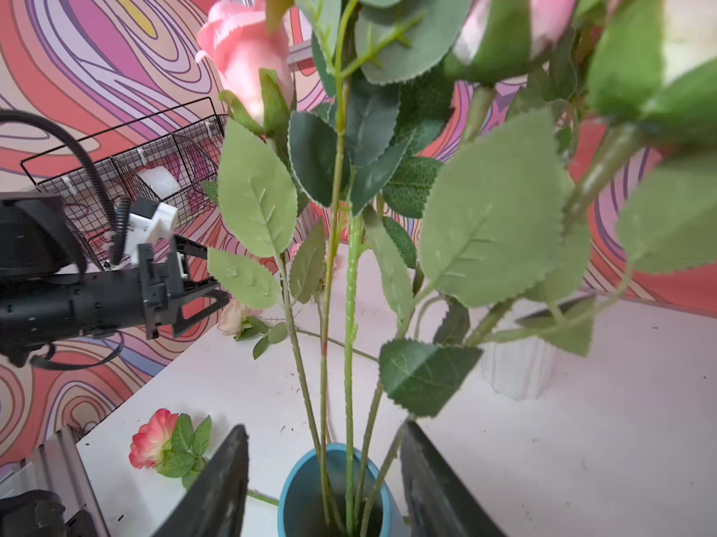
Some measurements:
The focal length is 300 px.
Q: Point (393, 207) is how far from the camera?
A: Looks like 16.6 centimeters.
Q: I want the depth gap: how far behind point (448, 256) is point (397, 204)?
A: Approximately 4.8 centimeters.
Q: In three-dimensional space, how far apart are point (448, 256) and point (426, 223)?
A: The distance is about 1.4 centimeters.
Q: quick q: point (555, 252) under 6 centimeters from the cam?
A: No
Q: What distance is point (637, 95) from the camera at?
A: I'd say 8.0 centimeters.
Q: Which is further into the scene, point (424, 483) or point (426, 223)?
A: The farther one is point (426, 223).
